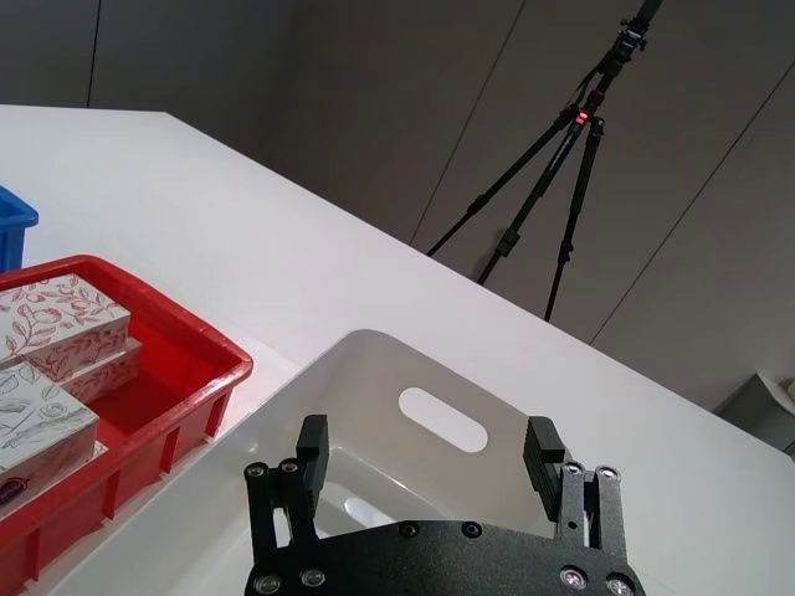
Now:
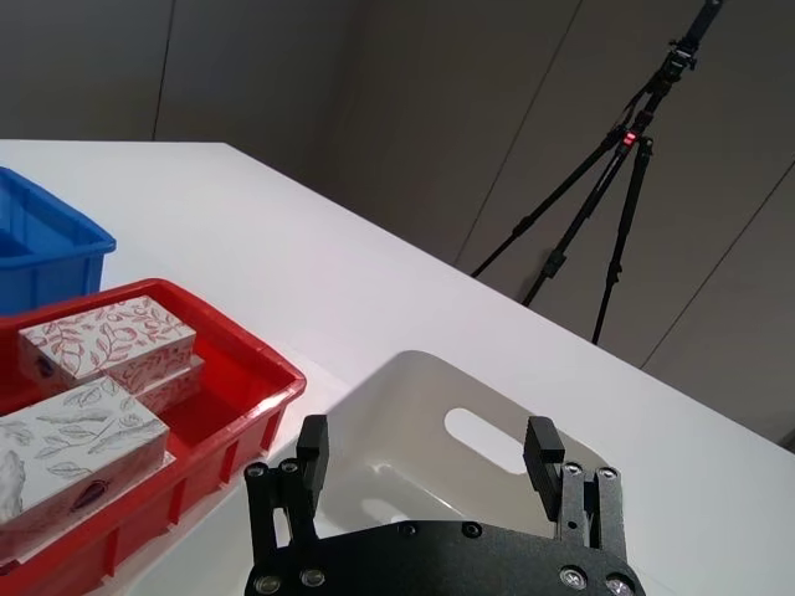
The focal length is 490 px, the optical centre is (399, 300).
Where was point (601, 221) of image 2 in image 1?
[554, 200]
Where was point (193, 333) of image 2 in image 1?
[127, 314]
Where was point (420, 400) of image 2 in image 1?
[373, 380]
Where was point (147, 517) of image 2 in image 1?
[75, 514]
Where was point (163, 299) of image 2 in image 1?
[93, 278]
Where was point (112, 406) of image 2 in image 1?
[31, 395]
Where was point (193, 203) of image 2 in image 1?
[130, 175]
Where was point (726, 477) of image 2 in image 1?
[668, 446]
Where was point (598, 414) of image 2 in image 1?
[550, 389]
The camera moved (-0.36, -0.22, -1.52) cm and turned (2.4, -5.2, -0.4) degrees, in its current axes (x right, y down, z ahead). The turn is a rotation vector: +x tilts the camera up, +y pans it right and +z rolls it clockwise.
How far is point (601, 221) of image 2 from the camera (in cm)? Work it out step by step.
Match in image 1: (554, 200)
Lens distortion: small
Corrected for the turn = (554, 200) rotated by (-2.4, 5.2, 0.4) degrees = (604, 219)
Parallax in x = 604 - 601 = 3 px, too small to triangulate
Depth by eye ≈ 158.5 cm
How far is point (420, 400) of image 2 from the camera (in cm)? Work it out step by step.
Match in image 1: (373, 380)
Lens distortion: small
Corrected for the turn = (373, 380) rotated by (-2.4, 5.2, 0.4) degrees = (417, 401)
Parallax in x = 417 - 420 = -3 px, too small to triangulate
Depth by eye ≈ 44.0 cm
